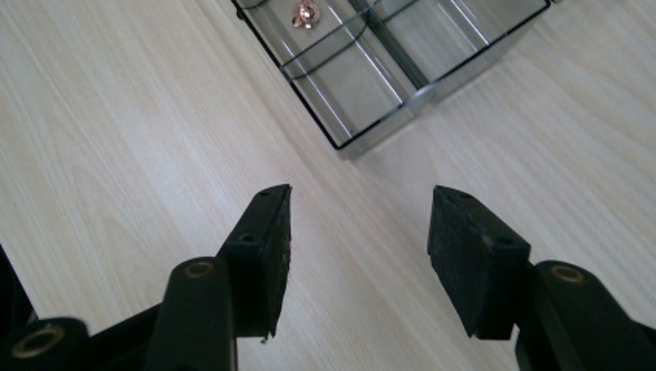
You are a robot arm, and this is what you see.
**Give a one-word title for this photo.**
Gripper

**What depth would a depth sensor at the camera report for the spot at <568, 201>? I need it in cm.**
It's about 18.9 centimetres away.

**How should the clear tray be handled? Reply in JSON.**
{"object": "clear tray", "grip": "hold gently by a side wall", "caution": "keep it level so nothing inside slides or spills"}

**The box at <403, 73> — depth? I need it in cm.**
Roughly 20.5 centimetres.

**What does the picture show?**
An open black gripper is over a pale wood-grain surface, with a clear, divided tray holding a small shiny copper-coloured object at the top.

